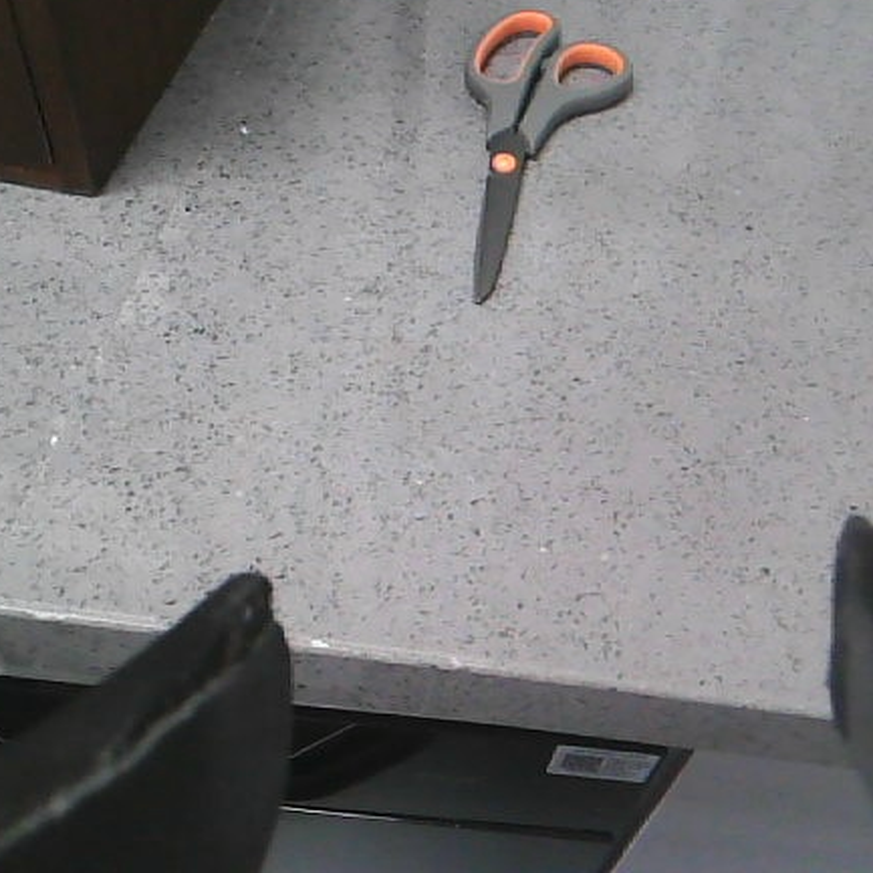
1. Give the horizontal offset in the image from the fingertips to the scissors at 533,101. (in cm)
It's 1.2 centimeters left.
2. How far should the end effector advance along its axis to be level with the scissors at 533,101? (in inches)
Still 14.8 inches.
